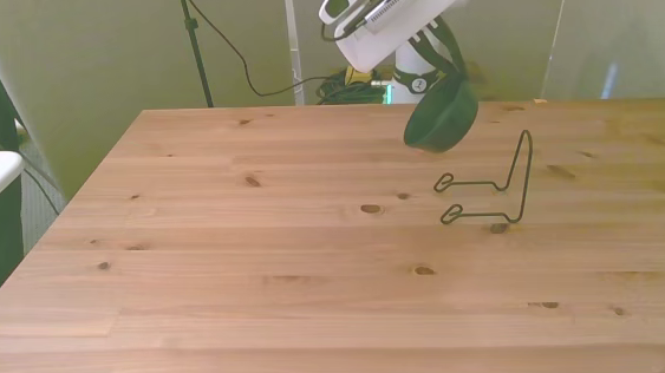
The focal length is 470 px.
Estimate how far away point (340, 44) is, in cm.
59.0
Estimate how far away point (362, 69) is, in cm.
60.9
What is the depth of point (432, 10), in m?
0.57
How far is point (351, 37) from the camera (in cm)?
59.0
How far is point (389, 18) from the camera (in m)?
0.57
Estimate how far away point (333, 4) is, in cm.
55.9
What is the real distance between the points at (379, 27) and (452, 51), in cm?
9.9
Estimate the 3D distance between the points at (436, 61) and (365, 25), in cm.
10.3
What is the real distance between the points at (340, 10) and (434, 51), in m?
0.13
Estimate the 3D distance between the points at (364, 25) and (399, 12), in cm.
4.7
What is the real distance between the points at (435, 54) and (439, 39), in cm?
2.1
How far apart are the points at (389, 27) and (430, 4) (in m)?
0.06
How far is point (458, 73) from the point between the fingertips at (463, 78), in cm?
1.2
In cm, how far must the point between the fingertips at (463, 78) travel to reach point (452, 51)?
4.6
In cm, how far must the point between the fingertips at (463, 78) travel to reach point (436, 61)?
4.8
